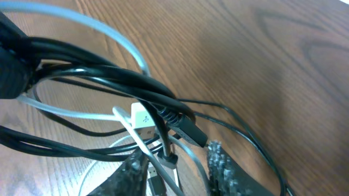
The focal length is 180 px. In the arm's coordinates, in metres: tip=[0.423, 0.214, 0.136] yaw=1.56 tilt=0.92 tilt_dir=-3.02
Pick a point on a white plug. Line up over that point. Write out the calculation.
White plug: pixel (143, 118)
Spot straight below the gripper: (177, 165)
Gap right in the image ≈ -0.013 m
Gap up in the image ≈ 0.020 m
Image right, in the arm's axes = (cos(yaw), sin(yaw)) = (cos(1.56), sin(1.56)) = (0.011, 1.000)
Image up, in the arm's axes = (-sin(yaw), cos(yaw)) = (-1.000, 0.011)
Move = gap right × image right + gap up × image up = -0.013 × (0.011, 1.000) + 0.020 × (-1.000, 0.011) = (-0.020, -0.013) m
New position = tip + move = (0.423, 0.214) + (-0.020, -0.013) = (0.403, 0.201) m
Length of the move = √((-0.020)² + (-0.013)²) = 0.024 m
Lined up already (within 0.02 m)? 0.024 ≥ 0.02, so no
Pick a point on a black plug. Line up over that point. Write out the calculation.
Black plug: pixel (187, 130)
Spot straight below the gripper: (177, 165)
Gap right in the image ≈ 0.010 m
Gap up in the image ≈ 0.014 m
Image right, in the arm's axes = (cos(yaw), sin(yaw)) = (cos(1.56), sin(1.56)) = (0.011, 1.000)
Image up, in the arm's axes = (-sin(yaw), cos(yaw)) = (-1.000, 0.011)
Move = gap right × image right + gap up × image up = 0.010 × (0.011, 1.000) + 0.014 × (-1.000, 0.011) = (-0.014, 0.010) m
New position = tip + move = (0.423, 0.214) + (-0.014, 0.010) = (0.409, 0.224) m
Length of the move = √((-0.014)² + 0.010²) = 0.017 m
Lined up already (within 0.02 m)? 0.017 < 0.02, so yes
